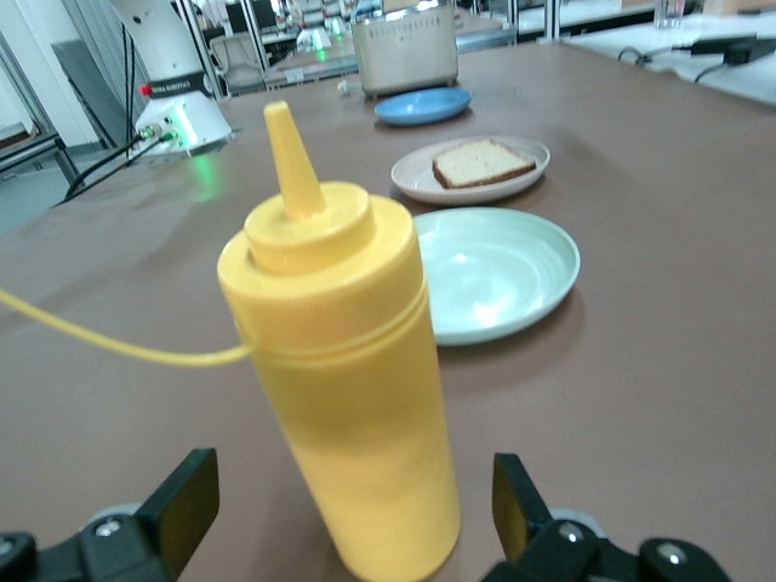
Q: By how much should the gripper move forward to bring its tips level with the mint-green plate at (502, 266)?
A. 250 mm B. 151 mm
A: A
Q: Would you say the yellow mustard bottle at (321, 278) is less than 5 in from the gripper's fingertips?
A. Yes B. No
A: A
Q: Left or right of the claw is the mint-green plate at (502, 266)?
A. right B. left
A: A
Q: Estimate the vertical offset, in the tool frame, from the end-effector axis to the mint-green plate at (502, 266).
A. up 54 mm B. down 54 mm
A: A
